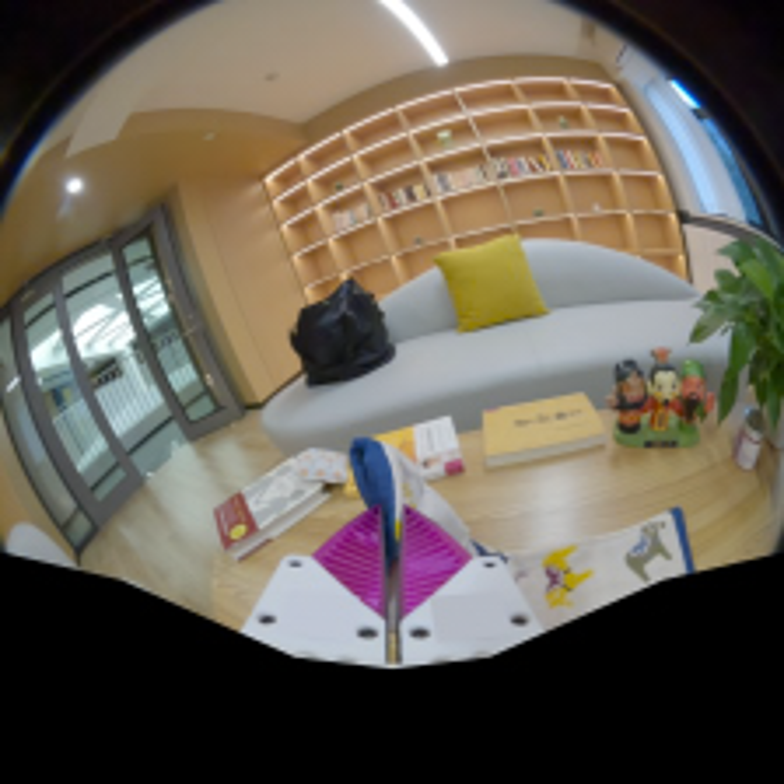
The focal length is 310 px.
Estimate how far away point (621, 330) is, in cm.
80.3
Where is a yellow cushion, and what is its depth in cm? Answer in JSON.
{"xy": [488, 285], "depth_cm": 118.2}
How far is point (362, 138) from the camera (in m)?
2.039
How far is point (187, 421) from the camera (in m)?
2.381
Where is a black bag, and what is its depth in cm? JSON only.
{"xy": [344, 337], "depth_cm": 109.4}
